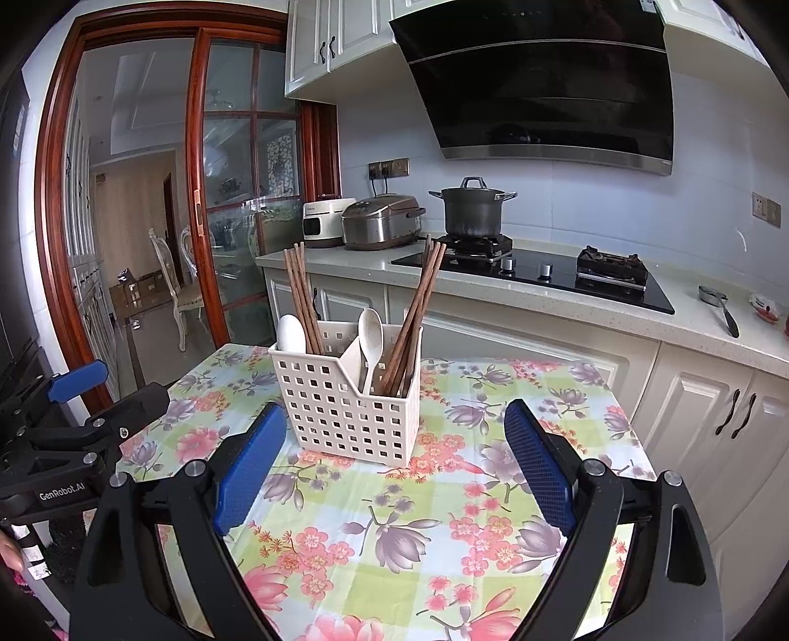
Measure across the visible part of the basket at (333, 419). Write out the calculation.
Physical span ≈ 16.0 cm
Opposite edges: (340, 455), (347, 322)
Span in the image = √((347 - 340)² + (455 - 322)²) = 133 px
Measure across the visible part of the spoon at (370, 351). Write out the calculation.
Physical span ≈ 8.2 cm
Opposite edges: (369, 308), (372, 379)
Span in the image = √((372 - 369)² + (379 - 308)²) = 71 px
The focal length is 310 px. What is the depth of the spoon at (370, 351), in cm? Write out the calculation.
Depth = focal length · physical span / span in the image = 310 · 8.2 / 71 = 35.8 cm
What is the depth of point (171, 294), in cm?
207.5
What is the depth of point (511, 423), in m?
0.108
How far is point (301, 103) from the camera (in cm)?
134.6
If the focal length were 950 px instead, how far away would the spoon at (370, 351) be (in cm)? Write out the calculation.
Depth = focal length · physical span / span in the image = 950 · 8.2 / 71 = 109.7 cm
